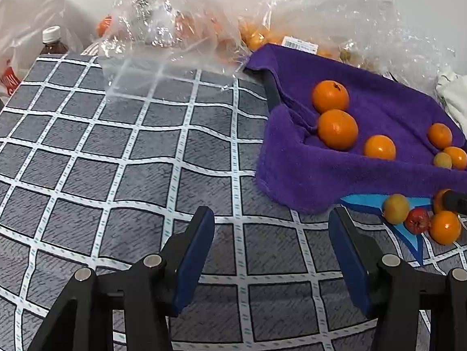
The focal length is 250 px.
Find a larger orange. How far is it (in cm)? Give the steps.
Pixel: (337, 127)
Edge pixels: (317, 129), (358, 129)
Apparent size = 358 - 317 = 41 px
Actual size ≈ 3.9 cm
Distance from the camera = focal length × actual size / apparent size = 250 × 3.9 / 41 = 23.8 cm
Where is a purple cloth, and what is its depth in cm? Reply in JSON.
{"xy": [303, 175], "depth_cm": 16.8}
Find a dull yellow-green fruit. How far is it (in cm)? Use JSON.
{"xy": [396, 210], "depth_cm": 18.2}
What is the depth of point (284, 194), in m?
0.172
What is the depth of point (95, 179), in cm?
13.7
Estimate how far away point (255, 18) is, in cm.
37.4
